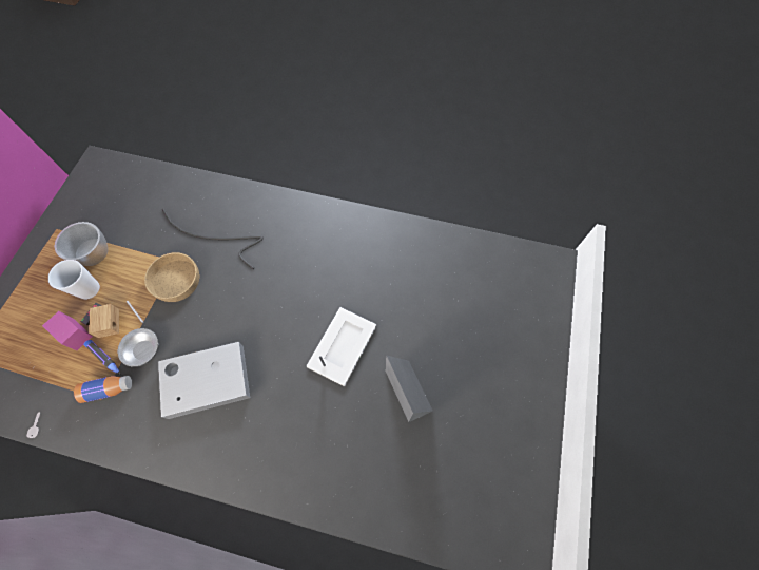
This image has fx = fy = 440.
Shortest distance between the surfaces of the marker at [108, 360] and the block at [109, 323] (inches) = 0.5
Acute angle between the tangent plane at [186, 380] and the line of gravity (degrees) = 90
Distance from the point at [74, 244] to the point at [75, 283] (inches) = 7.1
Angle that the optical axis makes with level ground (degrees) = 66
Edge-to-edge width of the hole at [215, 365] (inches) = 0.8
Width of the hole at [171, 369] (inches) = 1.2
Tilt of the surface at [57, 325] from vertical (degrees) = 90
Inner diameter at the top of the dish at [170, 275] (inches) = 4.7
